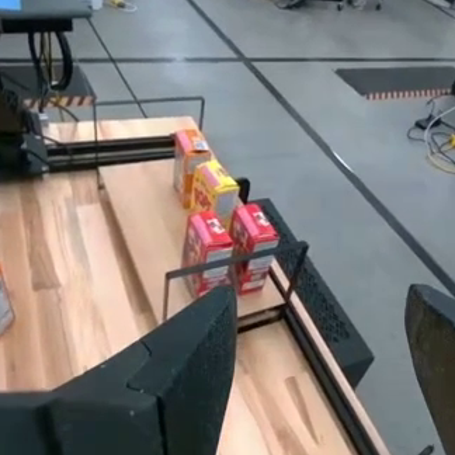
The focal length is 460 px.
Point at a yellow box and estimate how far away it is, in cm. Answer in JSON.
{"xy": [214, 194], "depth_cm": 71.1}
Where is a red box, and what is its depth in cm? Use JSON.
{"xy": [208, 240], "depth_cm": 61.5}
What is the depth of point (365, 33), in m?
4.544
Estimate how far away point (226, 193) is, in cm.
71.5
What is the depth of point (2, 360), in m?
0.604
